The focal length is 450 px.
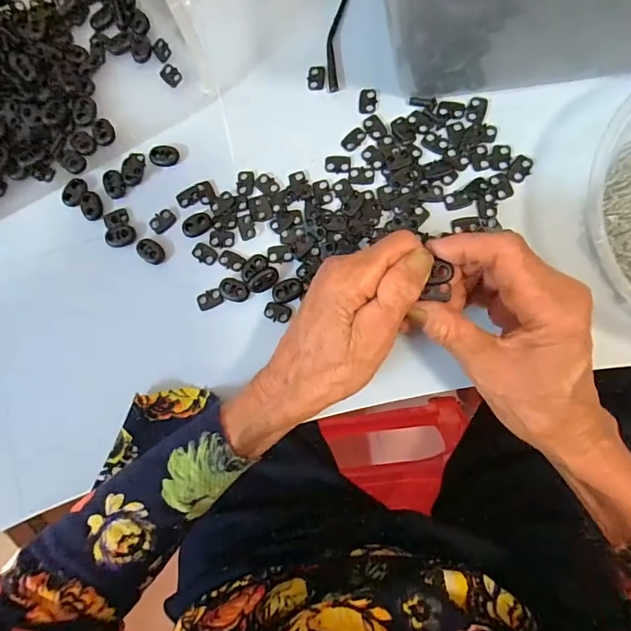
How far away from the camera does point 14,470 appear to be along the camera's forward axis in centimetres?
53.1

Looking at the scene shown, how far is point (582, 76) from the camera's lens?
0.966 ft

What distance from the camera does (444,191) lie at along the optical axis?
30.5cm

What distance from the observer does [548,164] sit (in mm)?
297

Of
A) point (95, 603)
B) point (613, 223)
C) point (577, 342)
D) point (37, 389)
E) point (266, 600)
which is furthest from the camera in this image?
point (37, 389)

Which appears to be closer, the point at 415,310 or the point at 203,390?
the point at 415,310

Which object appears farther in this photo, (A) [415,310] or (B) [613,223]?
(B) [613,223]

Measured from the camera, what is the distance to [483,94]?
1.010 ft

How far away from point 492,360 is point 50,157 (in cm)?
32.9

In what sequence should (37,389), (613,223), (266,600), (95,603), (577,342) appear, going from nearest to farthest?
(577,342) < (95,603) < (613,223) < (266,600) < (37,389)

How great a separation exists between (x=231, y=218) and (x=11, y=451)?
42.6 centimetres

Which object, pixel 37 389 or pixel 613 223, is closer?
pixel 613 223

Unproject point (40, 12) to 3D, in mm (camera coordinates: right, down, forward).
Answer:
(-213, -235, 347)

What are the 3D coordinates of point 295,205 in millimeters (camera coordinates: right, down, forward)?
(-14, -78, 317)

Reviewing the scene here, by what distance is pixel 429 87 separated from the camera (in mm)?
309

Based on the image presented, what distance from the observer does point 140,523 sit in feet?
0.836

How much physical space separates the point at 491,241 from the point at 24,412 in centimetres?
55.6

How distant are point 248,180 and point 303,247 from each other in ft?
0.216

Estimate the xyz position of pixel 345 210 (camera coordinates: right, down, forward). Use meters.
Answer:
(0.021, -0.073, 0.310)

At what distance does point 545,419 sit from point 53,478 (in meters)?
0.594

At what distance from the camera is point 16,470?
20.99 inches

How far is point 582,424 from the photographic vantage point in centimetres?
22.9

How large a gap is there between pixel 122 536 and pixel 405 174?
286mm
